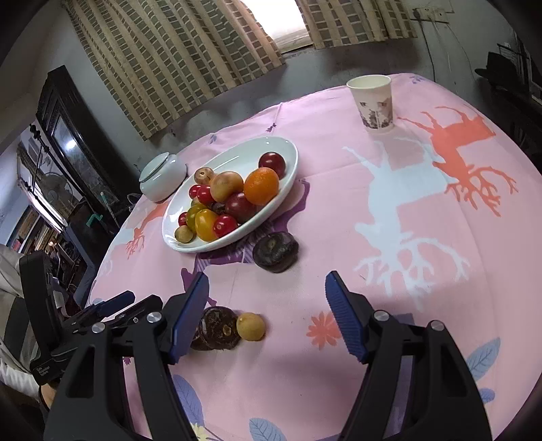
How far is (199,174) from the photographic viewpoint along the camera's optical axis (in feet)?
1.251

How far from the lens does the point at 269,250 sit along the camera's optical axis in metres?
0.208

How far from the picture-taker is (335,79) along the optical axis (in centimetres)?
77.4

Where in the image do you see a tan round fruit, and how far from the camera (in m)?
[226, 186], 0.251 m

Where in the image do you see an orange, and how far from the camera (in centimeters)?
(262, 186), 22.5 centimeters

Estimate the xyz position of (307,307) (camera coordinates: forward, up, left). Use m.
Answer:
(0.173, -0.076, -0.034)

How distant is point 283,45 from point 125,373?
115.9cm

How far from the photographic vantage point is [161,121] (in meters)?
0.919

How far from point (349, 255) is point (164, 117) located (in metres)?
1.139

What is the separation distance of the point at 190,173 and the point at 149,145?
98.2 cm

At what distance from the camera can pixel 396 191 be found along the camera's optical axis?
0.199 meters

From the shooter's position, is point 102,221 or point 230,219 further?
point 102,221

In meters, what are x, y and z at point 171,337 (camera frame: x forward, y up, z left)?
(0.066, -0.045, 0.038)

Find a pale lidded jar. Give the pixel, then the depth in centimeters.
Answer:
(163, 176), 45.3 centimeters

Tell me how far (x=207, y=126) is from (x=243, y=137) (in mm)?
713

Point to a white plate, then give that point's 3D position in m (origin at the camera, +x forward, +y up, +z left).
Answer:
[294,159], at (0.285, 0.087, -0.036)

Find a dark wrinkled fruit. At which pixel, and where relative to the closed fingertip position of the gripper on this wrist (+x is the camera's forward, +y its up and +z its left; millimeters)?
[275, 252], offset (73, 7, -6)

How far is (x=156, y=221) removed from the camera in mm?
422

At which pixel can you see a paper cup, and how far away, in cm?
[373, 102], 23.6 cm

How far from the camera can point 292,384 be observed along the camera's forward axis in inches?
5.15

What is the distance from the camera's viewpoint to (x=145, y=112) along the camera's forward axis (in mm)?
943

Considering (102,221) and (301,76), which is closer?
(301,76)

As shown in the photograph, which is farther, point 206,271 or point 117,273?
point 117,273
